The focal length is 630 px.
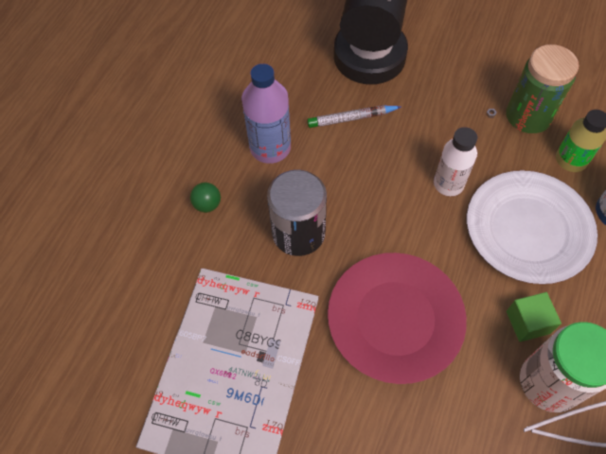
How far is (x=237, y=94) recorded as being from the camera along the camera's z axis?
0.994 m

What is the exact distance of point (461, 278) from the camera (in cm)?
84.2

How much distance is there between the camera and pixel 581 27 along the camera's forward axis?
1.046m

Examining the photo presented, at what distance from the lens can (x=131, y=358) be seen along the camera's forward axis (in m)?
0.798

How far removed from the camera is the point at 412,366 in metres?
0.777

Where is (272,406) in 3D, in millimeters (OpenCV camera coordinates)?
(-37, 216, 759)

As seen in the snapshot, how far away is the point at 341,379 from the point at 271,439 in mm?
112

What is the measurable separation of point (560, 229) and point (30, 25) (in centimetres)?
91.1

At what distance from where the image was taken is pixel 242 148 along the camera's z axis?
3.100ft

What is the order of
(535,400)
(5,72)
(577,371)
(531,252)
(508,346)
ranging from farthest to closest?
(5,72) > (531,252) > (508,346) > (535,400) > (577,371)

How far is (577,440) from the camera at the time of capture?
0.739 metres

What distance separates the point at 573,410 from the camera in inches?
29.75

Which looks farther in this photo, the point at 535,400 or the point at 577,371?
the point at 535,400

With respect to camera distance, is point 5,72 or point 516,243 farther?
point 5,72

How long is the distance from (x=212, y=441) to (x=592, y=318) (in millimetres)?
504

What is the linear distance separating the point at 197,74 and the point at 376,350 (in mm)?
529

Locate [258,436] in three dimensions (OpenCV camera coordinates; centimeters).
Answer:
(-5.2, 24.8, 74.3)
